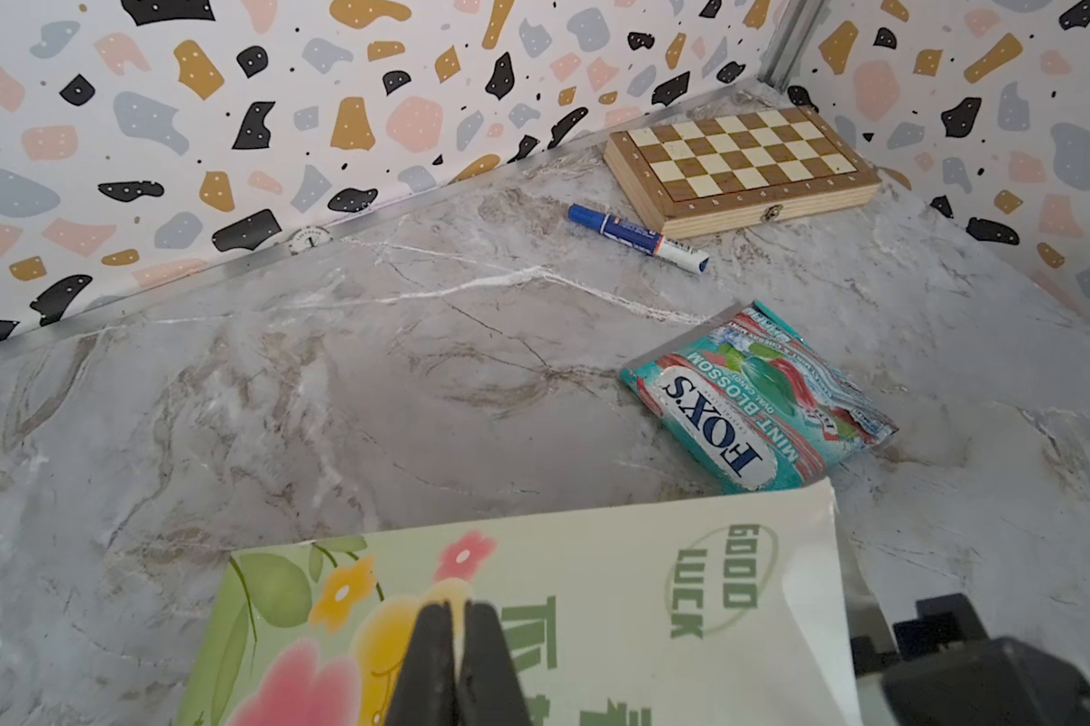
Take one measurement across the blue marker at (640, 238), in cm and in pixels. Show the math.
True size ≈ 13.0 cm
Edge pixels: (569, 210), (707, 265)
Size in the image = √((707 - 569)² + (265 - 210)²) = 149 px
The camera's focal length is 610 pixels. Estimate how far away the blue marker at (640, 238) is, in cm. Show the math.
Distance from the camera = focal length × true size / size in the image = 610 × 13.0 / 149 = 53.2 cm
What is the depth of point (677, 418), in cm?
43.0
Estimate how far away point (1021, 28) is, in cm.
56.7
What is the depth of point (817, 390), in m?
0.45
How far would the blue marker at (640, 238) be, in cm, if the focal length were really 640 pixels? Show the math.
Distance from the camera = focal length × true size / size in the image = 640 × 13.0 / 149 = 55.8 cm
